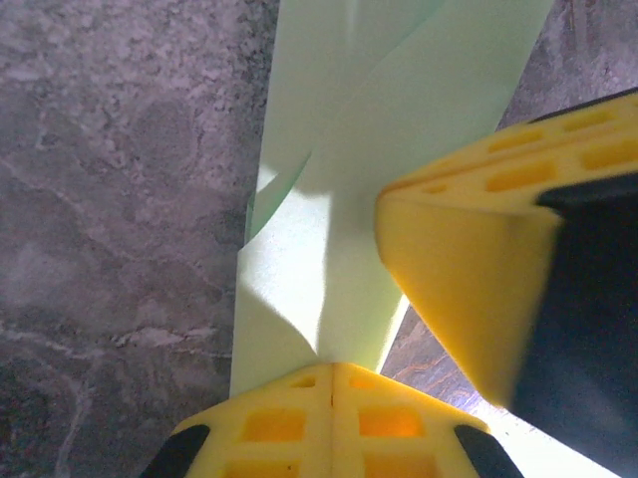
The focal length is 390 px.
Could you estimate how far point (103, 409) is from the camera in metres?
0.068

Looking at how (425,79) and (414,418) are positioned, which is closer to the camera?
(414,418)

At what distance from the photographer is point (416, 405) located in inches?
2.70

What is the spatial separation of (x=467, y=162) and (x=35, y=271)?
7.6cm

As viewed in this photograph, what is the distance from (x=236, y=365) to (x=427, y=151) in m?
0.064

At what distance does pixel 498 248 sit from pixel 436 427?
3.1 centimetres

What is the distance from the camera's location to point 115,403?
69 mm

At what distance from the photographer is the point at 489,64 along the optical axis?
10.1cm

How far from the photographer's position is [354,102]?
0.263 ft

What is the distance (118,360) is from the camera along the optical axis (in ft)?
0.222

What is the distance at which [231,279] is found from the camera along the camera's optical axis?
76 mm

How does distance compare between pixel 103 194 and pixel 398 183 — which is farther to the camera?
pixel 398 183

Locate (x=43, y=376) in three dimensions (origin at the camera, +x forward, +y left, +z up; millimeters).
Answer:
(62, 45, -22)

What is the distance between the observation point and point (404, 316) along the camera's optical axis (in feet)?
0.340

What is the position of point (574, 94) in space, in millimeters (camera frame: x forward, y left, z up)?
(127, -82, 48)

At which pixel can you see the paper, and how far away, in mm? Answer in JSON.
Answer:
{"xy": [329, 239], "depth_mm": 83}

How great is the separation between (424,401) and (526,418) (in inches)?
0.66

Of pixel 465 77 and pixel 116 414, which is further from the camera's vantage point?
pixel 465 77
